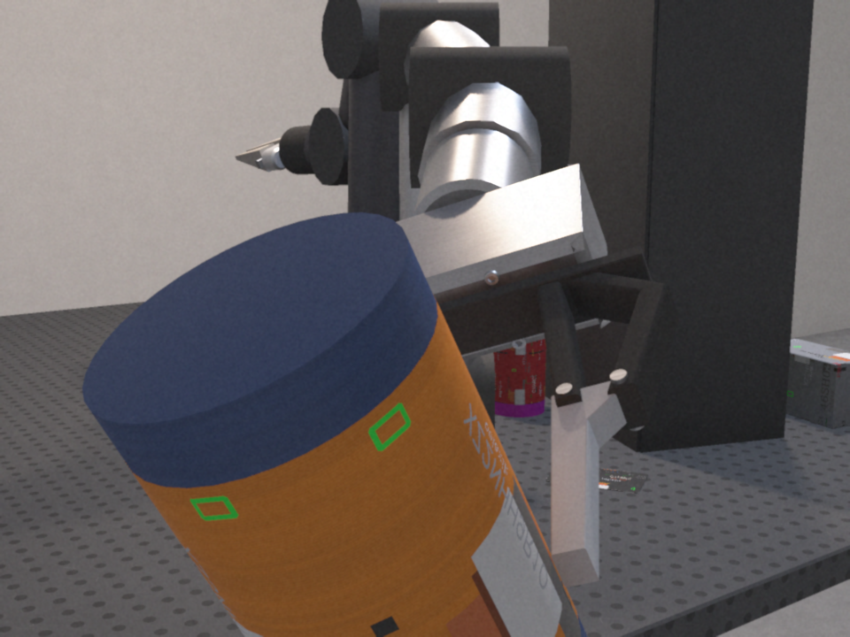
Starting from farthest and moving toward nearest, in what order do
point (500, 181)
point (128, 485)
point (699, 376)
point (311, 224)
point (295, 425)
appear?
point (699, 376) > point (128, 485) > point (500, 181) > point (311, 224) > point (295, 425)

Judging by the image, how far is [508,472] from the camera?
0.215 metres

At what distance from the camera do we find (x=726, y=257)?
3.336 ft

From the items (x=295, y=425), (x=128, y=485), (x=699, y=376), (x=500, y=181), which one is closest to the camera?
(x=295, y=425)

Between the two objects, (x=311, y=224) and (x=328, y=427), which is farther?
(x=311, y=224)

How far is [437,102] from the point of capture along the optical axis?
0.472 m

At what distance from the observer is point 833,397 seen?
1102 millimetres

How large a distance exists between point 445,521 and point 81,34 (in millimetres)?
3175

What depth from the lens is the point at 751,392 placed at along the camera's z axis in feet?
3.460

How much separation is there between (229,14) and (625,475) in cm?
272.9

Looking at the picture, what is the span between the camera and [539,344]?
1146 millimetres

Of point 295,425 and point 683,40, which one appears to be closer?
point 295,425

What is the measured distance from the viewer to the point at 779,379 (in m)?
1.062

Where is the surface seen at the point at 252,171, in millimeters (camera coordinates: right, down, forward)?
(-579, -495, 3432)

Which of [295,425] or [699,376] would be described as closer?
[295,425]

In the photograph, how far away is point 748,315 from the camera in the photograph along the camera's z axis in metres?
1.037

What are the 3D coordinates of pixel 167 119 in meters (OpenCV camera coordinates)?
(-0.817, -0.632, 3.245)

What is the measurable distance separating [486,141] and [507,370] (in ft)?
2.426

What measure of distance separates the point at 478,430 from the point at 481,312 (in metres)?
0.136

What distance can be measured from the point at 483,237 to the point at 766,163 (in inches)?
29.24

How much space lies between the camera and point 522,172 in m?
0.416

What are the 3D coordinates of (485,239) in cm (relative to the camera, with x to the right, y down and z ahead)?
(2.1, -2.7, 35.0)

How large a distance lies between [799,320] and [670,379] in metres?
4.505
